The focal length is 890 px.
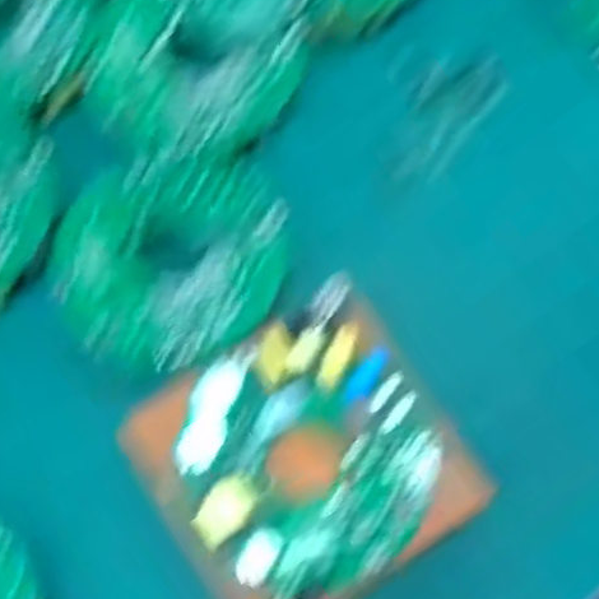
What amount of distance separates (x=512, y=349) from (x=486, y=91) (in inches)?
3.18

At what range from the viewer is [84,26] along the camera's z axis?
283mm

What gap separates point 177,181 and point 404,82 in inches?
3.12

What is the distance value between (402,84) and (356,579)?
15.5 centimetres

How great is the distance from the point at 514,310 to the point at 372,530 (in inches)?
3.52

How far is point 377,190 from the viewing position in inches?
10.82

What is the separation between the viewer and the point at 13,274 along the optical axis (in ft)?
0.844

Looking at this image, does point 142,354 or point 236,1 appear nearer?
point 142,354

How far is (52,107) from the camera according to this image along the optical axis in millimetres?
275

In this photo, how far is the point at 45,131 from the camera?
0.891ft

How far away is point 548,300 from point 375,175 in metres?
0.065

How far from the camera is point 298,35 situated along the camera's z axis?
0.933 feet

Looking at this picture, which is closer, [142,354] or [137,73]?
[142,354]

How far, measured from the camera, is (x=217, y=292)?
0.252m

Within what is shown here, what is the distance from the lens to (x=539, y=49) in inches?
11.54

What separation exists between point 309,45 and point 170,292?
91 mm

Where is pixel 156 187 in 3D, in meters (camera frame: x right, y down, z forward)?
(-0.043, -0.033, 0.267)

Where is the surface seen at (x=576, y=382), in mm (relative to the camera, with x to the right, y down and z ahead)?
(84, 26, 272)

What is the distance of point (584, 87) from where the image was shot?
0.956ft

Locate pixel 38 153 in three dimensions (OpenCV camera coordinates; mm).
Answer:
(-78, -43, 269)
